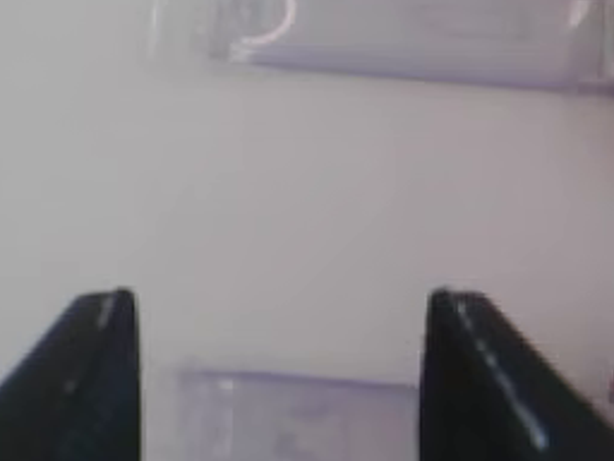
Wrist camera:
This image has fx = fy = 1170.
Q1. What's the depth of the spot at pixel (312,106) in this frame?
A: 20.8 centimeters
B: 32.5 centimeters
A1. B

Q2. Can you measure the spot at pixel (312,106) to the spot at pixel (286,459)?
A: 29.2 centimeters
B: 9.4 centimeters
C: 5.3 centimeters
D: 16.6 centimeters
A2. B

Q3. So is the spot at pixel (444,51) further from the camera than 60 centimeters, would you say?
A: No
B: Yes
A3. A

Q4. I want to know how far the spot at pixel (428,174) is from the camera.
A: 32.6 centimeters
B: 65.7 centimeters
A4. A

